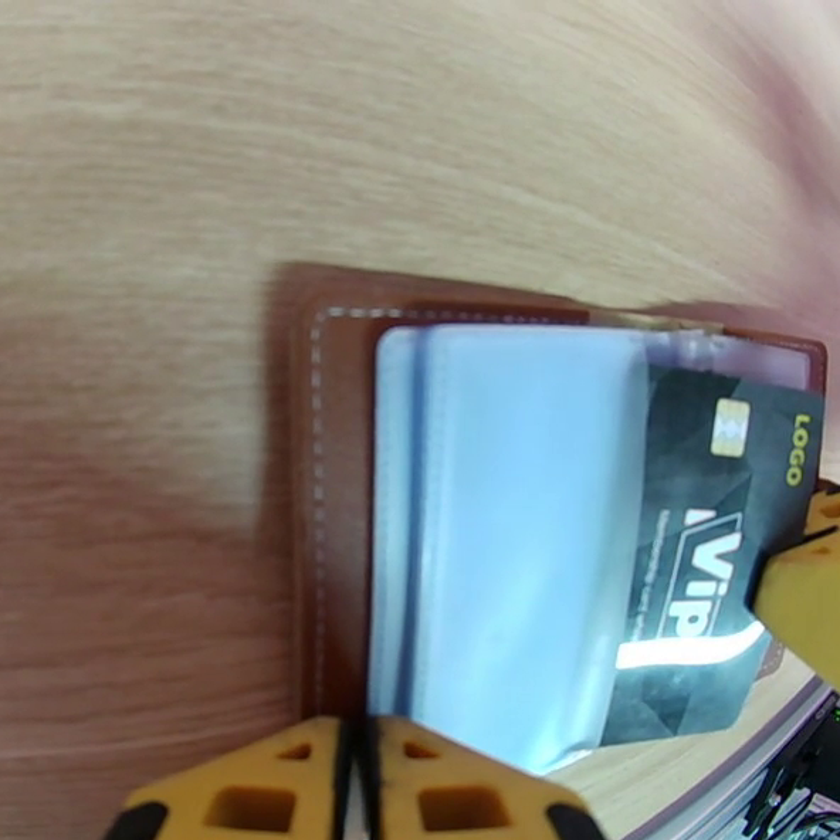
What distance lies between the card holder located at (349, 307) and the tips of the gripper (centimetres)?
That's about 6.8 centimetres.

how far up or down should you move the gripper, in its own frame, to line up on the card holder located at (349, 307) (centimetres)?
Move 6.4 centimetres up.

